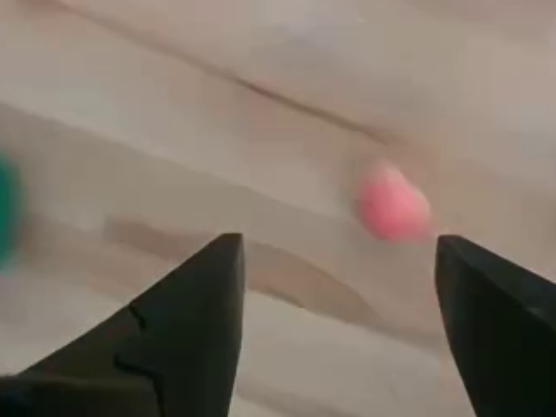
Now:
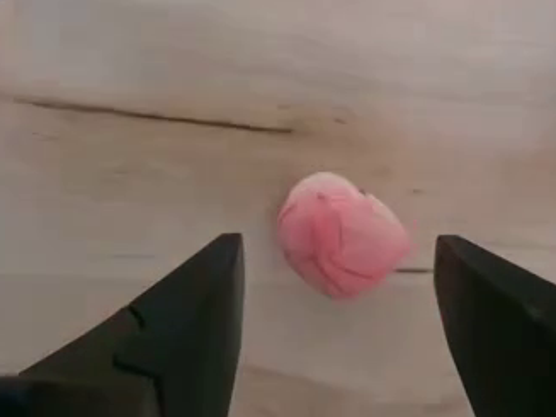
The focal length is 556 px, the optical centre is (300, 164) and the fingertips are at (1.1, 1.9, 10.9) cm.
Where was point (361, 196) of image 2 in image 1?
[406, 180]
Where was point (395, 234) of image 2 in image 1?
[423, 209]
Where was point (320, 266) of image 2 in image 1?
[371, 215]
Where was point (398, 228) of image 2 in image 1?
[426, 206]
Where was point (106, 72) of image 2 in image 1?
[286, 75]
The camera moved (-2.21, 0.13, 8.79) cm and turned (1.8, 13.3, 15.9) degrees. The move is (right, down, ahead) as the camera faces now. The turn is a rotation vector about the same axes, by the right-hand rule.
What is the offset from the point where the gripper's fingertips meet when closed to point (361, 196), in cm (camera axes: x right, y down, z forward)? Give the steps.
Same point in image 1: (406, 180)
Lens distortion: small
Corrected for the turn = (406, 180) rotated by (-1.8, -13.3, -15.9) degrees = (280, 185)
Parallax in x = 280 - 361 = -81 px
Pixels from centre = 280 - 300 = -20 px
Depth = (focal length * move right - pixels from centre * move ahead) / parallax = (556 * (-2.21) - (-20) * 8.79) / (-81) = (-1228.76 - (-175.8)) / (-81) = -1052.96 / (-81) = 13.0 cm
Right of the camera = (x - centre x) * depth / focal length = (361 - 300) * 13.0 / 556 = 1.4 cm
Down from the camera = (y - centre y) * depth / focal length = (196 - 164) * 13.0 / 556 = 0.7 cm
From the fingertips = (right, down, depth) - fingertips = (1.4, 0.7, 13.0) - (1.1, 1.9, 10.9) = (0.3, -1.2, 2.1) cm
Between the fingers? no
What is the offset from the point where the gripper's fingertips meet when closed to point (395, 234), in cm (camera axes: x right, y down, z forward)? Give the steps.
Same point in image 1: (423, 209)
Lens distortion: small
Corrected for the turn = (423, 209) rotated by (-1.8, -13.3, -15.9) degrees = (303, 208)
Parallax in x = 303 - 395 = -92 px
Pixels from centre = 303 - 300 = 3 px
Depth = (focal length * move right - pixels from centre * move ahead) / parallax = (556 * (-2.21) - 3 * 8.79) / (-92) = (-1228.76 - 26.37) / (-92) = -1255.13 / (-92) = 13.6 cm
Right of the camera = (x - centre x) * depth / focal length = (395 - 300) * 13.6 / 556 = 2.3 cm
Down from the camera = (y - centre y) * depth / focal length = (234 - 164) * 13.6 / 556 = 1.7 cm
From the fingertips = (right, down, depth) - fingertips = (2.3, 1.7, 13.6) - (1.1, 1.9, 10.9) = (1.2, -0.2, 2.7) cm
Between the fingers? no
